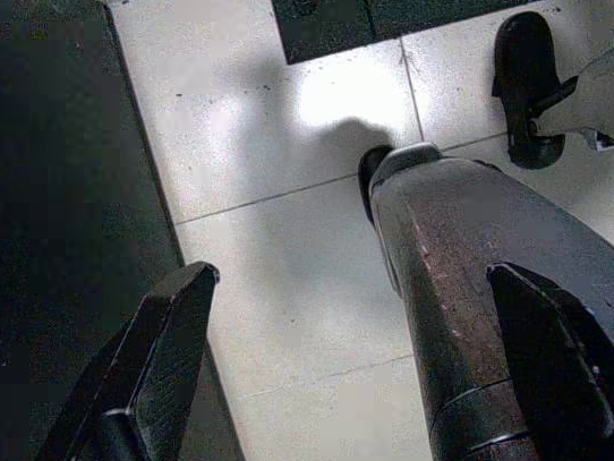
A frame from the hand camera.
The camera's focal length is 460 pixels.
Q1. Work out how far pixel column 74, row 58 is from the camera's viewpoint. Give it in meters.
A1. Estimated at 0.487 meters.

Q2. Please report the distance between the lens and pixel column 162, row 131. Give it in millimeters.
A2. 617 millimeters or so.

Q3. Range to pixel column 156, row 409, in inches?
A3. About 3.0 inches.

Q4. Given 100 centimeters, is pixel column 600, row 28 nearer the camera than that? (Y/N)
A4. Y.

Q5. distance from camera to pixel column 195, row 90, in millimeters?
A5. Looks like 600 millimeters.

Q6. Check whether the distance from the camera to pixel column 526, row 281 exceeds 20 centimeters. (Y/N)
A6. N.

